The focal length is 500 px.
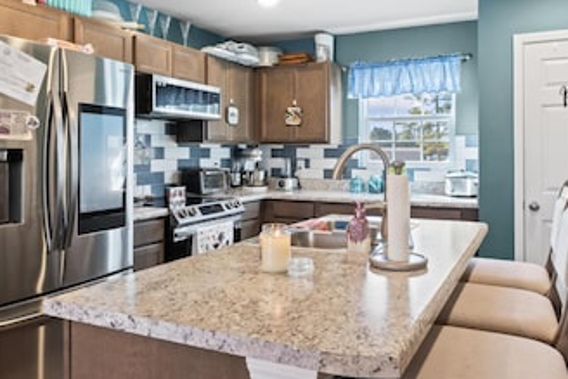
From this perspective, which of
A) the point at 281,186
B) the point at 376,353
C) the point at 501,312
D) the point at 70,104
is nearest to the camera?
the point at 376,353

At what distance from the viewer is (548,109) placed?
10.2 feet

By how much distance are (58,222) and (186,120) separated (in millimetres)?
1941

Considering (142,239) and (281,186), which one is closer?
(142,239)

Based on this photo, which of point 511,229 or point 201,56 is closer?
point 511,229

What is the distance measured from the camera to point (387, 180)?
1.51 metres

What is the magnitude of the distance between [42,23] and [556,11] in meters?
3.09

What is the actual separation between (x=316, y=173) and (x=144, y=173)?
165 centimetres

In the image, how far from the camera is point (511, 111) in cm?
320

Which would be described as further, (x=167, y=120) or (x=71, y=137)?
(x=167, y=120)

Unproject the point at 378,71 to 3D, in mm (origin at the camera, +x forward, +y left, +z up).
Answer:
(4403, -874, 1088)

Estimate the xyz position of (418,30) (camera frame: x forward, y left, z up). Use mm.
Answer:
(4256, -1213, 1438)

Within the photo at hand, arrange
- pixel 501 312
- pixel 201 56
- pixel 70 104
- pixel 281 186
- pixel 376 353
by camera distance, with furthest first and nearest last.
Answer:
1. pixel 281 186
2. pixel 201 56
3. pixel 70 104
4. pixel 501 312
5. pixel 376 353

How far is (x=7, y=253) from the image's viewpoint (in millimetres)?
2136

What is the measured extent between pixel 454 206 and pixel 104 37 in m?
2.62

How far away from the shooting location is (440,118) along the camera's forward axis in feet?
14.0

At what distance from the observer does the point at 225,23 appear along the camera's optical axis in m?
4.27

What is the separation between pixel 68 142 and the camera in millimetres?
2328

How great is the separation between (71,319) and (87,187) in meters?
1.33

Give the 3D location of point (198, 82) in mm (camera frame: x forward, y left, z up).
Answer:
(3905, 657, 856)

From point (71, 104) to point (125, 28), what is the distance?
1.13m

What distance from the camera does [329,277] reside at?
57.6 inches

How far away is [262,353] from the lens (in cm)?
98
